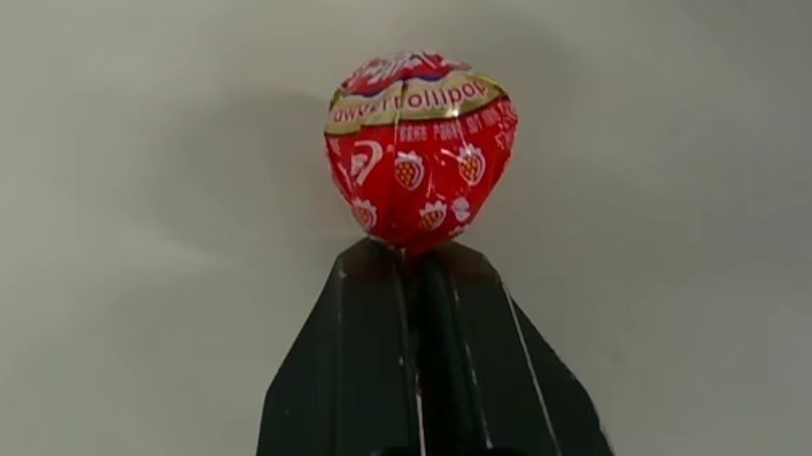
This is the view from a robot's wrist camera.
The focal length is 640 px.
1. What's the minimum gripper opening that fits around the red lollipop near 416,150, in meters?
Just about 0.026 meters.
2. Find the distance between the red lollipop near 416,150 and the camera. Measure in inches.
It's roughly 3.2 inches from the lens.
